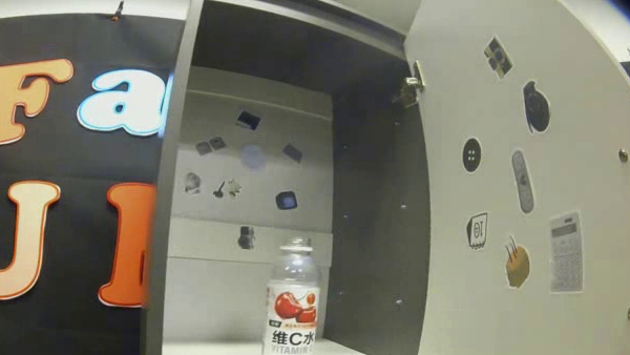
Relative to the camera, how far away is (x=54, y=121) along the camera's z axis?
266 millimetres

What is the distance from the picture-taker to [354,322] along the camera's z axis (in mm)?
250

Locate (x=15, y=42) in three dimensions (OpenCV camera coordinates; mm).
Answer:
(-337, -233, 268)

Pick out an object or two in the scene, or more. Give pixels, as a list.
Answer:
- cabinet (276, 190)
- door (539, 221)

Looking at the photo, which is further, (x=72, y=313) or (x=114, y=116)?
(x=114, y=116)

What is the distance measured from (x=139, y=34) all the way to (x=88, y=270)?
325mm

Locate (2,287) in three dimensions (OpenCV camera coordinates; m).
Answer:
(-0.286, 0.099, 0.194)

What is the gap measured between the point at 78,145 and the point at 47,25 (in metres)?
0.225

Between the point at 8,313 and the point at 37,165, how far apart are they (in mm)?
171

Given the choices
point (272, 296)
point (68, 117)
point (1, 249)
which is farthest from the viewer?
point (68, 117)

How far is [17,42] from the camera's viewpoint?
0.269 meters

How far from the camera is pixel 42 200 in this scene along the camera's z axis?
239mm

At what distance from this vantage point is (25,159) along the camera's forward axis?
0.241 metres

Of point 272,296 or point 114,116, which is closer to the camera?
point 272,296

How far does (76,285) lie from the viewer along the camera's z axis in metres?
0.234

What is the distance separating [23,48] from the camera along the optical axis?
0.887 ft

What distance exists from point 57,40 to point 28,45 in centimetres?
3.8

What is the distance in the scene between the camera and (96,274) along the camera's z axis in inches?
9.74
